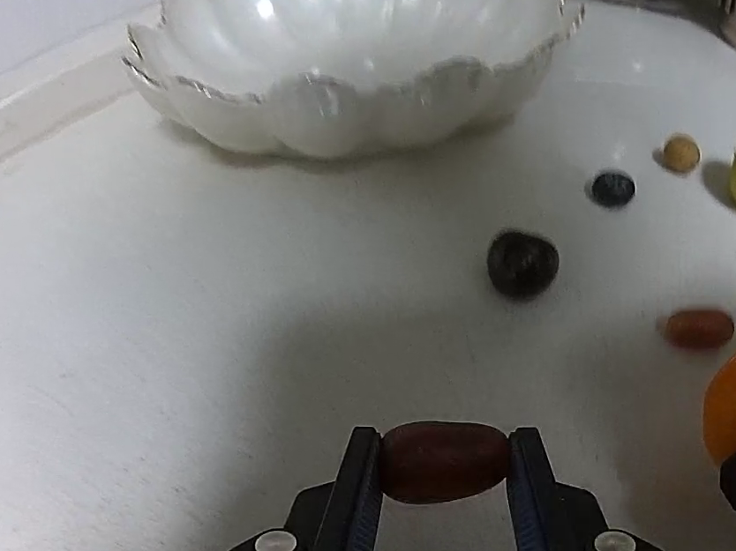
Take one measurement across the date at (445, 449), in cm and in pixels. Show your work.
Actual size ~ 1.8 cm
Opposite edges: (445, 421), (445, 502)
Apparent size = 502 - 421 = 81 px
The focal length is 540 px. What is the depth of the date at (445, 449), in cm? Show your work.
Distance = focal length * actual size / apparent size = 540 * 1.8 / 81 = 12.0 cm
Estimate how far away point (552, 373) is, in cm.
19.9
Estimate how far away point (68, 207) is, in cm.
26.4
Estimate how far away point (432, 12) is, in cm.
38.6
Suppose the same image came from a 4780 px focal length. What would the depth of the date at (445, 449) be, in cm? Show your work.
Distance = focal length * actual size / apparent size = 4780 * 1.8 / 81 = 106.2 cm
